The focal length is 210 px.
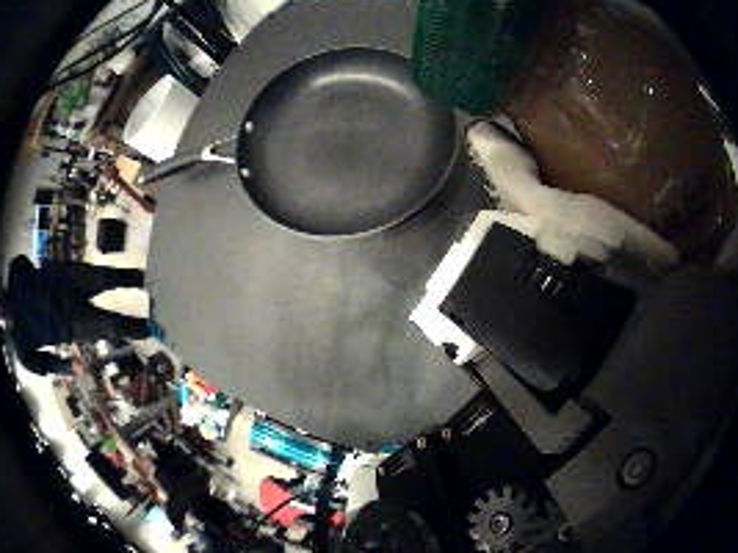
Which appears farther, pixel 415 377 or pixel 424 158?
pixel 415 377

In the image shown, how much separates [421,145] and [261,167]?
20.9 centimetres

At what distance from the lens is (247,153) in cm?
23.4

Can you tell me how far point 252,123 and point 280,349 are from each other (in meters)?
0.32

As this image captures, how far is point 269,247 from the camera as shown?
0.28 meters

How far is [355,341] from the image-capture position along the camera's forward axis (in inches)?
10.76

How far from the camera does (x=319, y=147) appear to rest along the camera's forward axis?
25.3 cm

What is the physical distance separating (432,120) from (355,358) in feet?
1.05

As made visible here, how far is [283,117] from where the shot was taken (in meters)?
0.25

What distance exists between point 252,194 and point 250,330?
0.624ft

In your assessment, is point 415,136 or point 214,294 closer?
point 415,136

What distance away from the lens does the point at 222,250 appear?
0.941 feet

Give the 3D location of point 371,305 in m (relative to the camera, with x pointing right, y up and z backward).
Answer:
(0.003, -0.036, -0.267)

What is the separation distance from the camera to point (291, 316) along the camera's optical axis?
0.920 ft

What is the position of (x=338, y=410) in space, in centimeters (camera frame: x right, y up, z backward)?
(-4.7, -19.7, -28.4)

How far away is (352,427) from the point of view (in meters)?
0.28

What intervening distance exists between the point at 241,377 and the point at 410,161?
1.312ft

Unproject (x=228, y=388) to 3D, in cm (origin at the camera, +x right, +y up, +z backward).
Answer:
(-24.5, -19.3, -30.5)

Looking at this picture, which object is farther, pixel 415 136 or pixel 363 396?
pixel 363 396

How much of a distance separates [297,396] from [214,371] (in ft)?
0.53

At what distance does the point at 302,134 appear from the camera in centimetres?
25.3
